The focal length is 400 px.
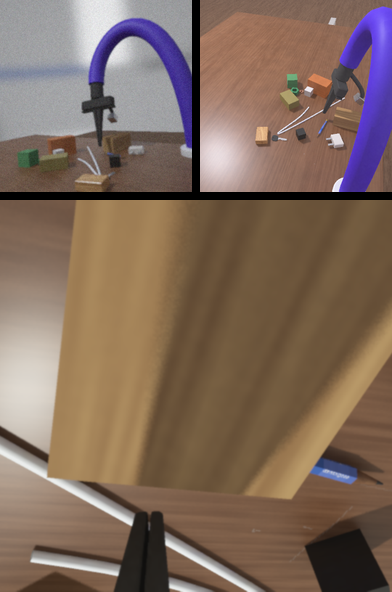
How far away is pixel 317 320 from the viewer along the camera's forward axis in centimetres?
5.7

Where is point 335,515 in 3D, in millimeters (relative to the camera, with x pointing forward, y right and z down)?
(179, 62, 54)

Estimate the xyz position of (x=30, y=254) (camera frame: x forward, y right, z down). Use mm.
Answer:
(92, -39, -33)

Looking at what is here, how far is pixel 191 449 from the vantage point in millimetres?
70

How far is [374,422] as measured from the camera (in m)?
0.144

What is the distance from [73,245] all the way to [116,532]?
142 mm

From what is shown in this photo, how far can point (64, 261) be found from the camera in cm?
9.4

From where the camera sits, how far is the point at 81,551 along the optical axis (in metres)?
0.171

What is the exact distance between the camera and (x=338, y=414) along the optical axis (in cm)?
6.9

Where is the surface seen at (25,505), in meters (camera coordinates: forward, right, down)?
(0.147, -0.064, 0.041)

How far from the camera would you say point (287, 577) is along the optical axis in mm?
211

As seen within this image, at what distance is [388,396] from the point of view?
136 millimetres

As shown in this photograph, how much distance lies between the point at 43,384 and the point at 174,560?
11.2 centimetres

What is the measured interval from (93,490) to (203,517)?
0.161 ft

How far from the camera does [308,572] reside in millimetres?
210
